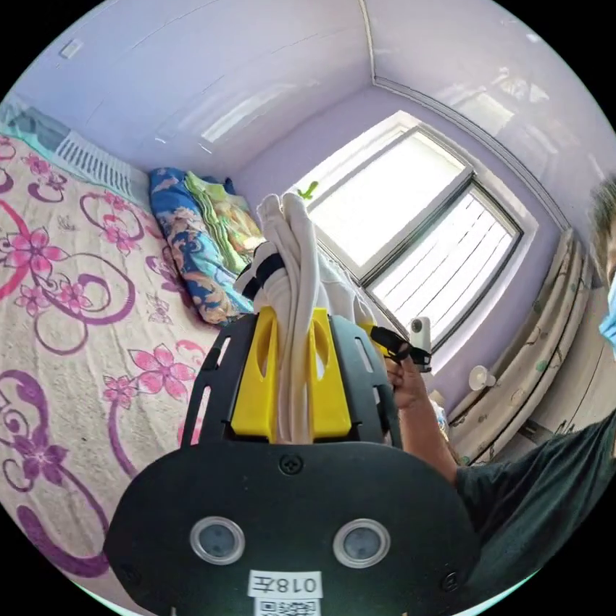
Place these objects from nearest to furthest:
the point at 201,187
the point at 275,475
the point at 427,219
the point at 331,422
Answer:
1. the point at 275,475
2. the point at 331,422
3. the point at 201,187
4. the point at 427,219

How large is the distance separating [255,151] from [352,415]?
1.85 metres

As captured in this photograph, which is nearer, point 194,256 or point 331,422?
point 331,422

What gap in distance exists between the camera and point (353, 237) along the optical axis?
124.5 cm

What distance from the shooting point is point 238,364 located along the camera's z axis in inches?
3.23

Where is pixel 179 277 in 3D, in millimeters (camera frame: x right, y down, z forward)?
(-407, -98, 563)

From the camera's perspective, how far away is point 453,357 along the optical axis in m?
0.97

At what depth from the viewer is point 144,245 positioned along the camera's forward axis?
486mm

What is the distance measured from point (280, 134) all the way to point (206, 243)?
138.6 cm

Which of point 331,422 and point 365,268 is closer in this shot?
point 331,422

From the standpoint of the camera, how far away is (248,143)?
1213 millimetres

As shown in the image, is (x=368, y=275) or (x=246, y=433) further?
(x=368, y=275)

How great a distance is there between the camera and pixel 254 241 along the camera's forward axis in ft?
2.86

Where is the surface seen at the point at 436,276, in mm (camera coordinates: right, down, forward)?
(941, -227, 1315)

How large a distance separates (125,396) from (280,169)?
5.298ft

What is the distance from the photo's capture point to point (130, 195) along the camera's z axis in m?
0.59

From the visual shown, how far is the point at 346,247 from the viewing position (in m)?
1.25

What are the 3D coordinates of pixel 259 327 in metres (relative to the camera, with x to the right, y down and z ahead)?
(-0.025, 0.010, 0.102)

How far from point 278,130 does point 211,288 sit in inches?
61.42

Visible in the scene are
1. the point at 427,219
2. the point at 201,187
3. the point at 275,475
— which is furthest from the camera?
the point at 427,219

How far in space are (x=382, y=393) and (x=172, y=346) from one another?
0.43 meters

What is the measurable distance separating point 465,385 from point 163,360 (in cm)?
137.4

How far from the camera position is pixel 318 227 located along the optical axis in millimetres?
1287
